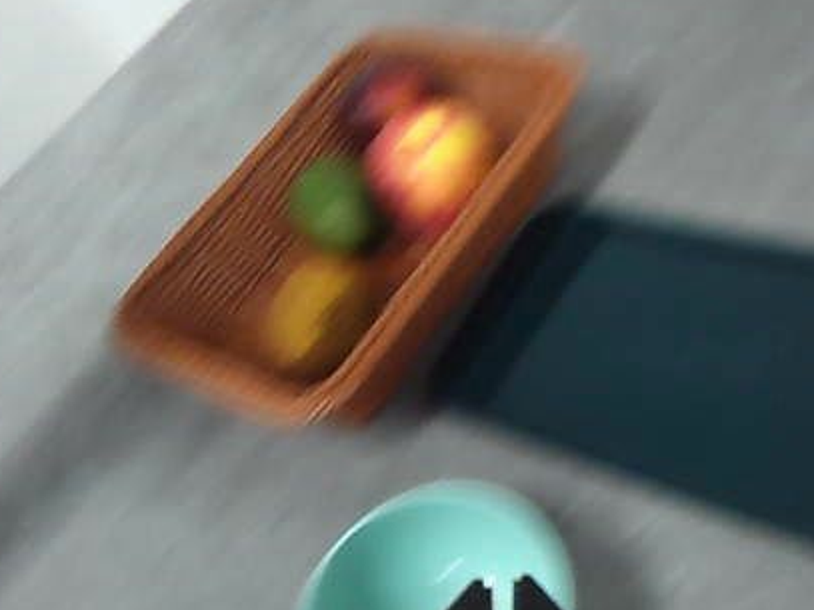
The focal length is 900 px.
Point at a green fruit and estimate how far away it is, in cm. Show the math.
Pixel: (329, 203)
Edge pixels: (315, 162), (344, 250)
Size in the image = √((344 - 315)² + (250 - 162)²) = 93 px
Actual size ≈ 5.7 cm
Distance = focal length · actual size / size in the image = 900 · 5.7 / 93 = 55.2 cm
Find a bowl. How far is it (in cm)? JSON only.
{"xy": [445, 535], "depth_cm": 42.3}
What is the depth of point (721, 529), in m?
0.411
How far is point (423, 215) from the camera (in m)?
0.518
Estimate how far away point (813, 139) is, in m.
0.522
